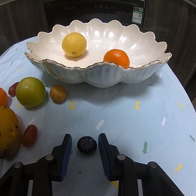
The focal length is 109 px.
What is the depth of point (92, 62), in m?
0.205
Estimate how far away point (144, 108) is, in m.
0.143
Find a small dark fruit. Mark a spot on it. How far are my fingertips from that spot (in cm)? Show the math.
Where the fingertips would meet: at (85, 138), depth ≈ 12.9 cm
Small dark fruit: at (87, 144), depth ≈ 11.1 cm
Forward = object depth − fingertip depth = 11.1 − 12.9 = -1.8 cm
Right of the fingertips ≈ 0.1 cm
Down from the fingertips ≈ 0.2 cm
Total distance = √(forward² + right² + down²) = √((-1.8)² + 0.1² + 0.2²) = 1.8 cm
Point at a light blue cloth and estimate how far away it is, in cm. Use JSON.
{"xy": [136, 121], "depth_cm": 13.3}
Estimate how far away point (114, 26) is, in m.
0.242
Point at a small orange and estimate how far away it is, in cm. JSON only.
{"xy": [116, 58], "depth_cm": 14.9}
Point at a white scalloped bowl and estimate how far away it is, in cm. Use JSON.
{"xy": [101, 78], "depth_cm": 11.4}
